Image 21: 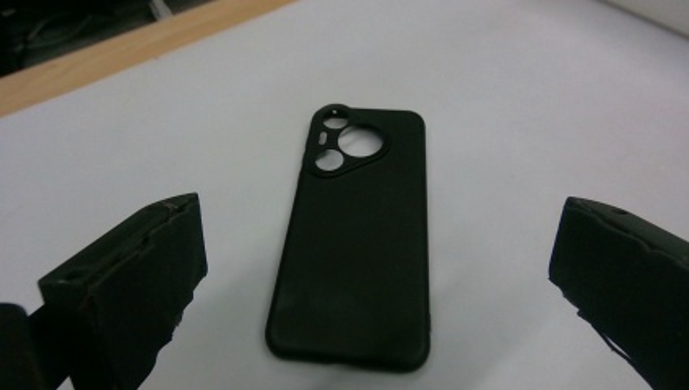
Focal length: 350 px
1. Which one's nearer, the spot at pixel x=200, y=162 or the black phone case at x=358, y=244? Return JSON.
{"value": "black phone case at x=358, y=244"}
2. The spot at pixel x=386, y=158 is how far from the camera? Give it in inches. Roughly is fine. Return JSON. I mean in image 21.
{"value_in": 9}
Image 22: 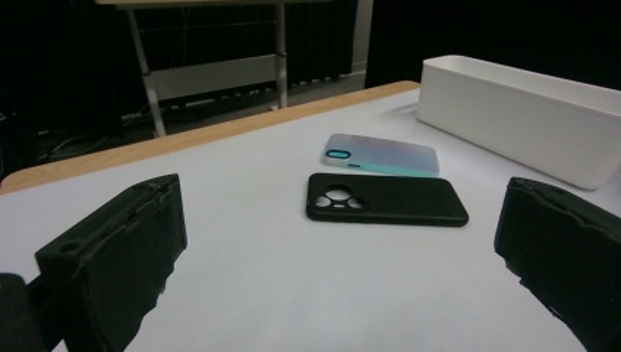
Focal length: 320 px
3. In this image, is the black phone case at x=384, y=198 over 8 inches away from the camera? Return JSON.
{"value": true}
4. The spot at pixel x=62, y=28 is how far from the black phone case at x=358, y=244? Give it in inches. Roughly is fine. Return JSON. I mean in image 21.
{"value_in": 76}
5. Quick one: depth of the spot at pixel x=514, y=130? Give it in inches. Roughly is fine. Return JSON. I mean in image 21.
{"value_in": 10}
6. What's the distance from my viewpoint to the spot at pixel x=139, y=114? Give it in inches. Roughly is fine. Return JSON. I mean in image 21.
{"value_in": 10}
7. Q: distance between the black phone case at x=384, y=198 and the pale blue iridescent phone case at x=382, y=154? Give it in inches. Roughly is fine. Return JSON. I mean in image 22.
{"value_in": 4}
